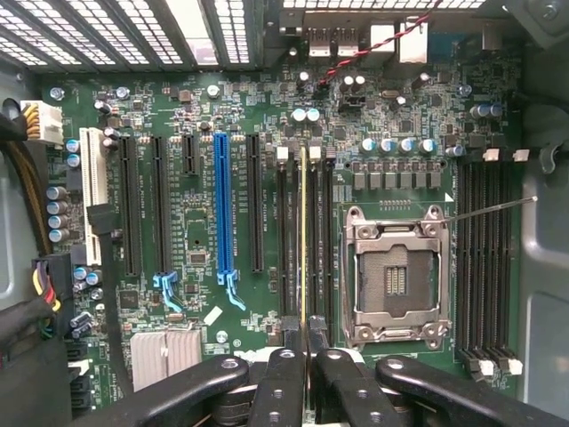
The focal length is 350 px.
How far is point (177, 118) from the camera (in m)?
0.231
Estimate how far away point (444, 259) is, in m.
0.244
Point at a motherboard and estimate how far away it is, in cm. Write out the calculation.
Position in the image: (273, 195)
Edge pixels: (50, 234), (518, 217)
Size in pixels = √((518 - 50)² + (234 - 217)²) = 468 px
Real size ≈ 31.9 cm
Distance = focal length · real size / size in pixels = 350 · 31.9 / 468 = 23.9 cm
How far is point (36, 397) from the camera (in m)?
0.185
